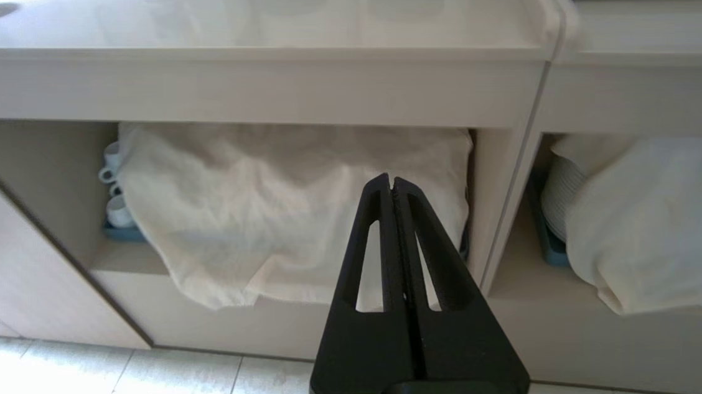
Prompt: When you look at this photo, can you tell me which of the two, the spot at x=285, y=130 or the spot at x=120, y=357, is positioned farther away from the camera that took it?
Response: the spot at x=120, y=357

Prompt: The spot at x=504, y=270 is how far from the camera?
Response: 0.802 m

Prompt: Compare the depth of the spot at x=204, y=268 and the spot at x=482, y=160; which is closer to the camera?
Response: the spot at x=482, y=160

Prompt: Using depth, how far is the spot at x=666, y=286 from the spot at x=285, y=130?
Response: 0.761 m

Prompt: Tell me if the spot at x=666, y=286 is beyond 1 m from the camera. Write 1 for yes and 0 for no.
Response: 0

